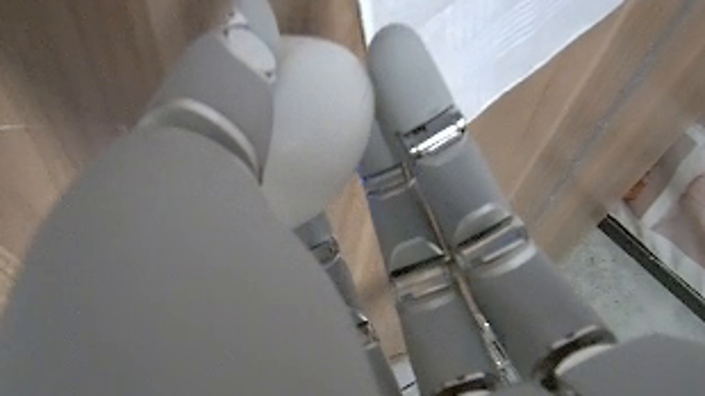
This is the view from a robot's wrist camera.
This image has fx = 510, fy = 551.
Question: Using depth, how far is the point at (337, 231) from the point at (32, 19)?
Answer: 23 centimeters

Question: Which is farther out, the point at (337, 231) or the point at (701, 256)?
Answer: the point at (701, 256)

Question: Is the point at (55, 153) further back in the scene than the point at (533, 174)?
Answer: no

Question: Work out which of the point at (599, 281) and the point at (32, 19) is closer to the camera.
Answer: the point at (32, 19)

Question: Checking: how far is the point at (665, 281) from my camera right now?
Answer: 90 centimeters

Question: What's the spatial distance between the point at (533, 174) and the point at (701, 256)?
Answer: 47 centimeters

